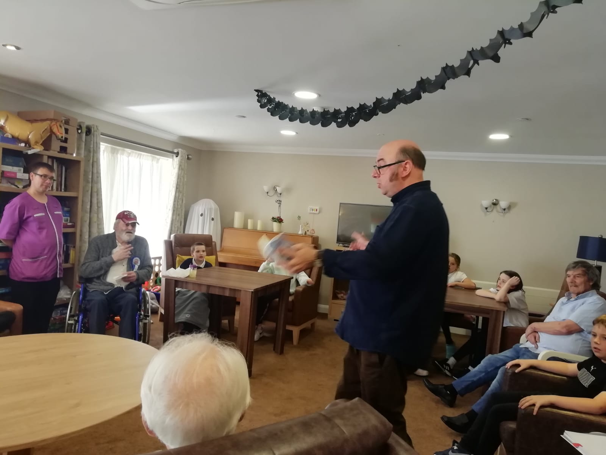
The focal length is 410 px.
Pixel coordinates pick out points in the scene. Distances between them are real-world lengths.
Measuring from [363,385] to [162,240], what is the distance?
4458 millimetres

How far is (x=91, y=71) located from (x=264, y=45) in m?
1.48

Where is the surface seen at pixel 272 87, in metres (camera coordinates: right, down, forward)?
(-0.21, -0.99, 2.89)

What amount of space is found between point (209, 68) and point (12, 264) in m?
2.07

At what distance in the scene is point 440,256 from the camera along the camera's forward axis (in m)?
1.41

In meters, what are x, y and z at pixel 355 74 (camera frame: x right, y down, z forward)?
(0.32, -0.94, 2.50)

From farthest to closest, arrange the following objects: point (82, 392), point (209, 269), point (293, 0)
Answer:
point (209, 269) > point (293, 0) > point (82, 392)

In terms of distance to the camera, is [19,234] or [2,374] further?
[19,234]

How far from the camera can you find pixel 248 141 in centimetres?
553

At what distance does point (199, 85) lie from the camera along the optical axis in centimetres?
304

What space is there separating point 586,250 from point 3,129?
536cm

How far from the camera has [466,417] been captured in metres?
2.54

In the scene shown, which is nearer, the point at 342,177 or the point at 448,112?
the point at 448,112

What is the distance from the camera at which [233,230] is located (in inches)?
225

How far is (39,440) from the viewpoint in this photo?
1.11 metres

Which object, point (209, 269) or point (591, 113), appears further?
point (209, 269)

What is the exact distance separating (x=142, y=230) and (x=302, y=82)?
10.6ft

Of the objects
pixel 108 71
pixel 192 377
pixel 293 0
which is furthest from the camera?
pixel 108 71

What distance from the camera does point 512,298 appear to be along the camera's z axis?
3.30 metres

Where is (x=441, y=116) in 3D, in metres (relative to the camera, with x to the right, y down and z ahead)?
(1.14, -0.91, 3.37)

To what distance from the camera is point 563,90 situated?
8.29 feet

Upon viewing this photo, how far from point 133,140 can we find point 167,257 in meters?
1.64

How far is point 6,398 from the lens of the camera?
131cm
